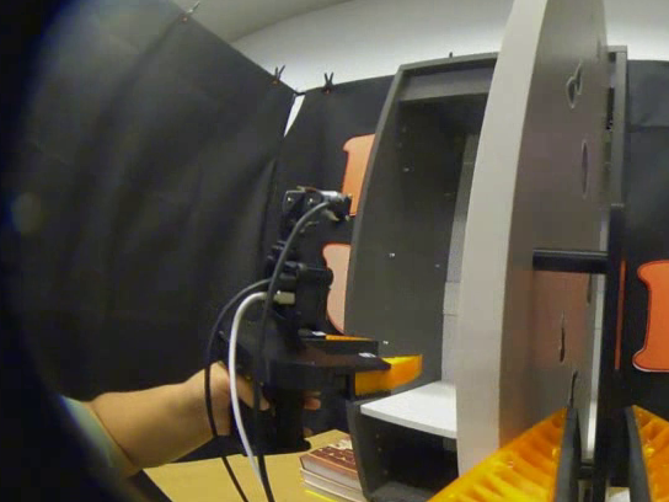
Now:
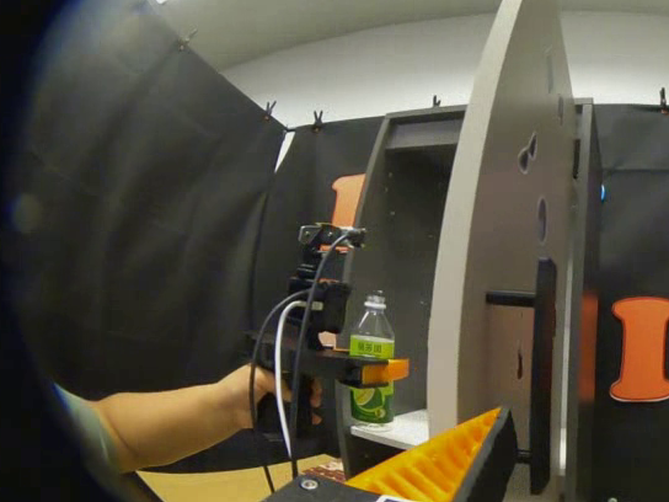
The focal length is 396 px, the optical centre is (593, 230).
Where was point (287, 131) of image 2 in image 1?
[296, 94]
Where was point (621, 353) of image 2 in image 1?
[646, 320]
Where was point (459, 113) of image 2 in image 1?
[483, 61]
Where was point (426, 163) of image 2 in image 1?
[440, 118]
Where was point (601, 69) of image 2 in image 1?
[627, 26]
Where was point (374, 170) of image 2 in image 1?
[386, 124]
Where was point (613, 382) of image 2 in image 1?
[637, 350]
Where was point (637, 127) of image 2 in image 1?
[664, 83]
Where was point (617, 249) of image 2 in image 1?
[644, 209]
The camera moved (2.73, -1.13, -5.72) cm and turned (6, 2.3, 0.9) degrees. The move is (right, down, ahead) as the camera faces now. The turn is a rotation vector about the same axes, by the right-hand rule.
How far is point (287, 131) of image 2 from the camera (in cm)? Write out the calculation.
Match in image 1: (296, 94)
Lens distortion: too large to triangulate
Depth ≈ 131.1 cm
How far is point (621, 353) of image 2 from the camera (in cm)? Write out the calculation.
Match in image 1: (646, 320)
Lens distortion: too large to triangulate
Depth ≈ 109.6 cm
